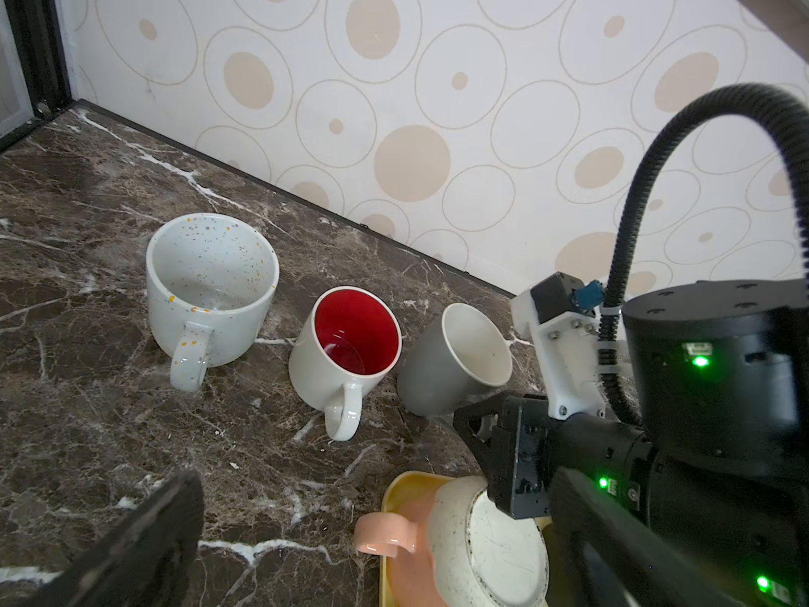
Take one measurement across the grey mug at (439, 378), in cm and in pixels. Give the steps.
Physical size ≈ 12.0 cm
Edge pixels: (407, 409), (496, 327)
Size in pixels = √((496 - 407)² + (409 - 327)²) = 121 px
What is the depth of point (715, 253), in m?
0.551
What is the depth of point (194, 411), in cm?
28.4
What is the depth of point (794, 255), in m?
0.539
